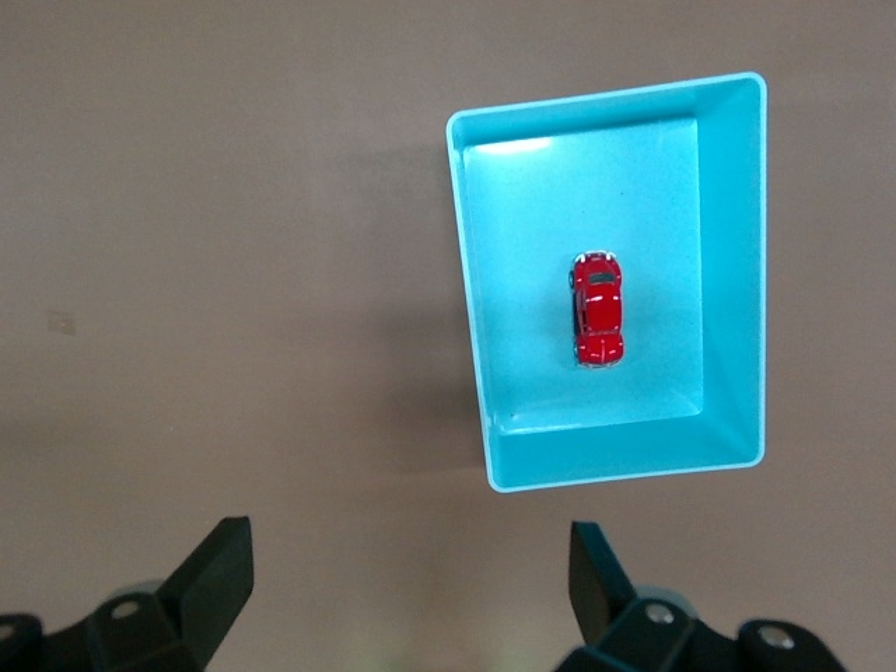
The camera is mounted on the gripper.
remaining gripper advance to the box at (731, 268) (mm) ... 315
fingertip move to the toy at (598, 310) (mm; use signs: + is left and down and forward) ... (-151, -46, +346)
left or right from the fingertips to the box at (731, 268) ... right
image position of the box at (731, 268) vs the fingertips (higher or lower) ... higher
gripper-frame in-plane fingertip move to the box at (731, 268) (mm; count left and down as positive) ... (-258, -85)
